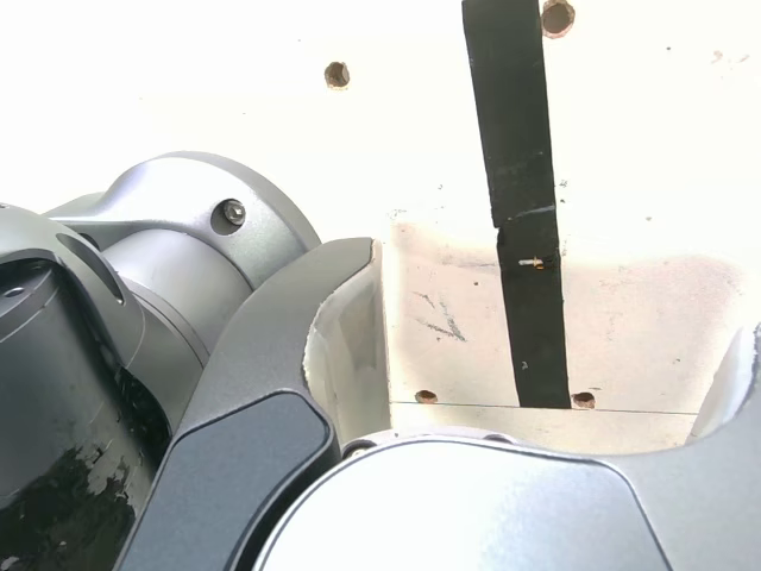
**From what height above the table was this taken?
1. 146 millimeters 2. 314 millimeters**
1

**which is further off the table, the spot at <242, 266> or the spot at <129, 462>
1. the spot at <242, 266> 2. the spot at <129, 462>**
2

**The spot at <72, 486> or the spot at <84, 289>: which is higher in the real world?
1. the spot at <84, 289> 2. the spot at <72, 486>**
2

